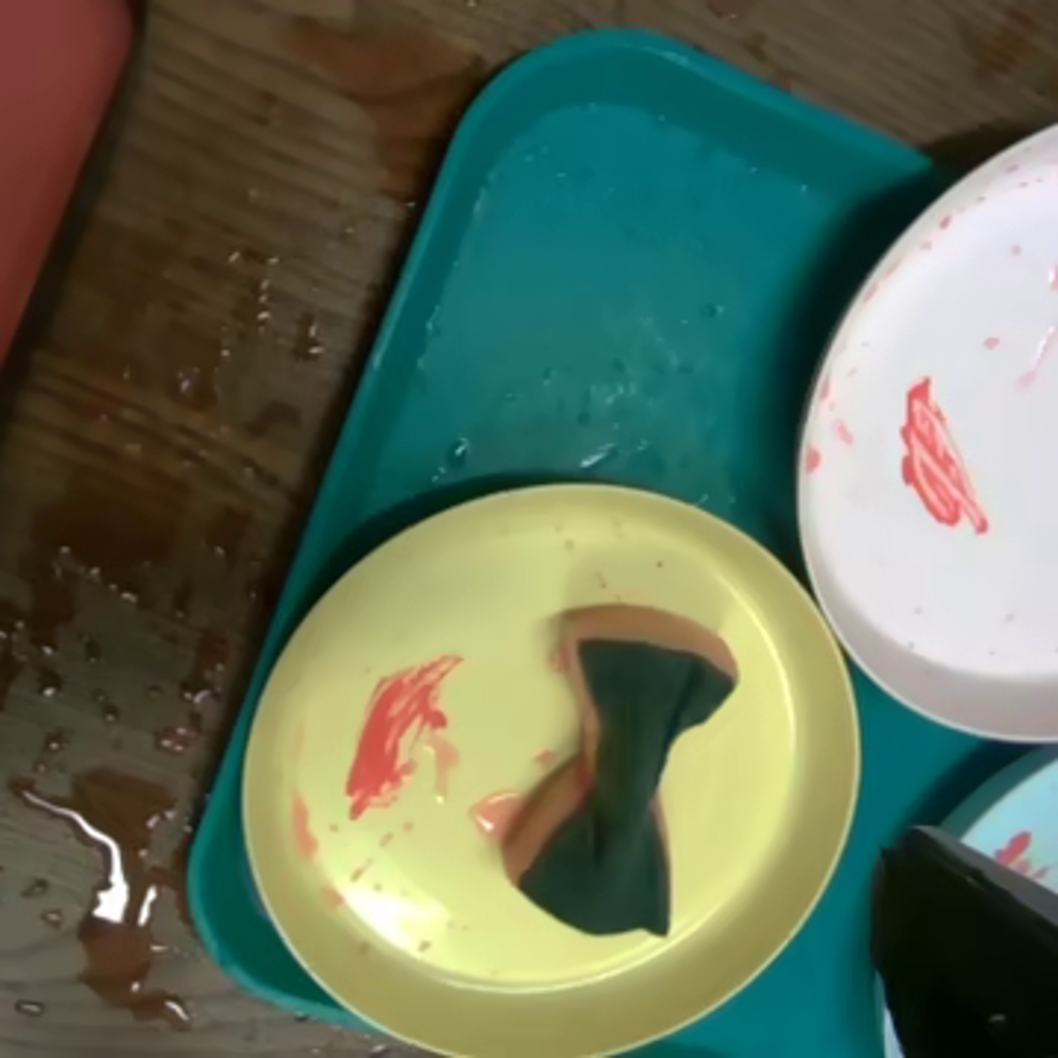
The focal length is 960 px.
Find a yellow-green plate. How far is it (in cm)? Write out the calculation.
Location: (415, 930)
Edges: (248, 769), (856, 769)
Apparent size = 856 − 248 = 608 px
Actual size ≈ 18.5 cm
Distance from the camera = focal length × actual size / apparent size = 960 × 18.5 / 608 = 29.2 cm
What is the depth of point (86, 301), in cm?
26.5
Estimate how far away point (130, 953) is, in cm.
30.2
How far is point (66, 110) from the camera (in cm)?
24.8
